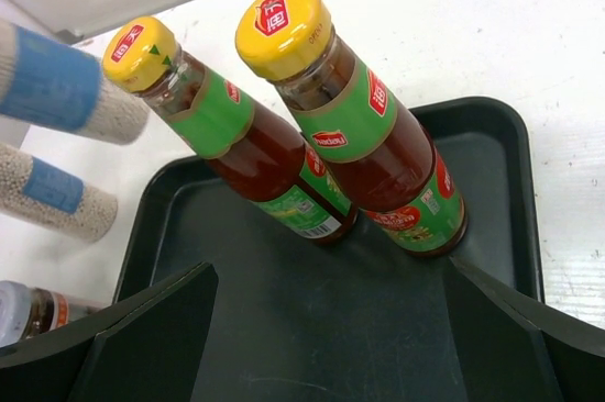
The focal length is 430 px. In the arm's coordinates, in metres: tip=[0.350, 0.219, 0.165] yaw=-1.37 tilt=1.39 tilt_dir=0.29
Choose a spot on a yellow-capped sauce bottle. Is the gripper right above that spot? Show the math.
Yellow-capped sauce bottle: at (383, 160)
Spot straight below the gripper: (442, 346)
Offset right in the image ≈ 0.014 m (as if seen from straight overhead; perspective puts the point's pixel left of the landing spot)
Offset up in the image ≈ 0.056 m
Image right, in the arm's axes = (cos(yaw), sin(yaw)) = (cos(-1.37), sin(-1.37)) = (0.199, -0.980)
Image up, in the arm's axes = (-sin(yaw), cos(yaw)) = (0.980, 0.199)
Move = offset right × image right + offset up × image up = 0.014 × (0.199, -0.980) + 0.056 × (0.980, 0.199) = (0.058, -0.003) m
Goal = tip + move = (0.350, 0.219) + (0.058, -0.003) = (0.408, 0.216) m
Distance to move = √(0.058² + (-0.003)²) = 0.058 m
Lined up (within 0.02 m)? 0.058 ≥ 0.02, so no
